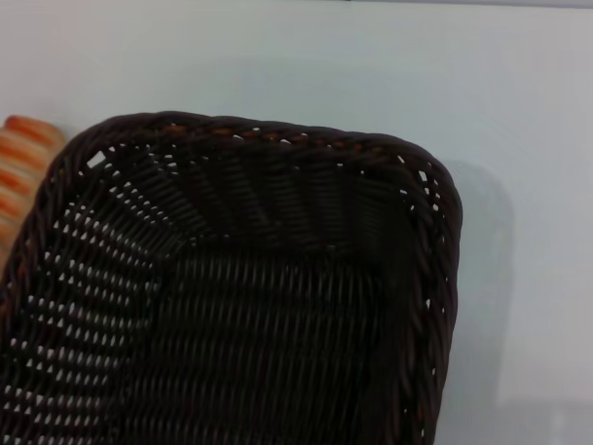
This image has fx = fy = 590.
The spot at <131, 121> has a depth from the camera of 11.3 inches.
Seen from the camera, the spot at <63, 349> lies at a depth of 11.9 inches.
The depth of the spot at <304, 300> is 12.8 inches.
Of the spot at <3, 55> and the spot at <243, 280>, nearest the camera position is the spot at <243, 280>.
